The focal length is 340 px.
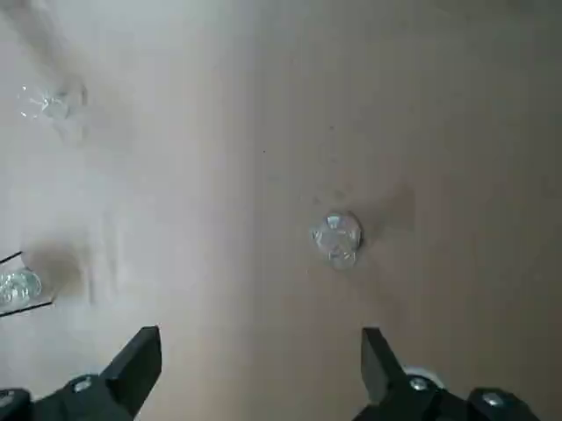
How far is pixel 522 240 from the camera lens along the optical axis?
578 mm

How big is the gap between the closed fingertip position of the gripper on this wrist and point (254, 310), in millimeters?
487

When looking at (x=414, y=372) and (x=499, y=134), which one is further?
(x=414, y=372)

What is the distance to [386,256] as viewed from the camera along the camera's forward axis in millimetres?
598

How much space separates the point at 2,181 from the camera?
63.3cm

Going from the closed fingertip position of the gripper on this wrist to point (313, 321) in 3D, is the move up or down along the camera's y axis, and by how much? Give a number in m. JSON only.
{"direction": "down", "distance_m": 0.145}

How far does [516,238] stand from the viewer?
0.579 meters

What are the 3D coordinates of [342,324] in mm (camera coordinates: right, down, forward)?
(108, 205, 615)

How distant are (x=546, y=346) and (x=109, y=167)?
0.841 m

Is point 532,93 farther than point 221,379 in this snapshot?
No

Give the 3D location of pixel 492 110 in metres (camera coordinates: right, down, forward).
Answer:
(0.350, -0.170, 0.562)

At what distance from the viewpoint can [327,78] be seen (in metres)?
0.576

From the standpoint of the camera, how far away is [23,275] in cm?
63.4

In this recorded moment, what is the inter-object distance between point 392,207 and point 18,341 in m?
0.757

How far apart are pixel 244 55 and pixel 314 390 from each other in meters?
0.618

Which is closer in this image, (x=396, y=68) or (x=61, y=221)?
(x=396, y=68)

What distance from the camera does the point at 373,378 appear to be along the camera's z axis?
0.122 m

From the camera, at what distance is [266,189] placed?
601 mm

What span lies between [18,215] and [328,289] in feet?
1.966

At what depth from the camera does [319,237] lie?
0.602 meters

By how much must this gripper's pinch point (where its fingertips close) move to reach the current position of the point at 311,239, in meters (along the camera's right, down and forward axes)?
(0.060, -0.007, 0.448)

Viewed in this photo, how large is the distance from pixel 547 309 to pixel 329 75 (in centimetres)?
55.2

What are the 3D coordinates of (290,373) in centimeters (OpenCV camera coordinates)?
(1.5, 30.1, 63.0)

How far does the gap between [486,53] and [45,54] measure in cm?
76.4

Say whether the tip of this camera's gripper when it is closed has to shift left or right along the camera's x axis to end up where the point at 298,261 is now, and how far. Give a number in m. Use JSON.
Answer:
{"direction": "right", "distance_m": 0.037}
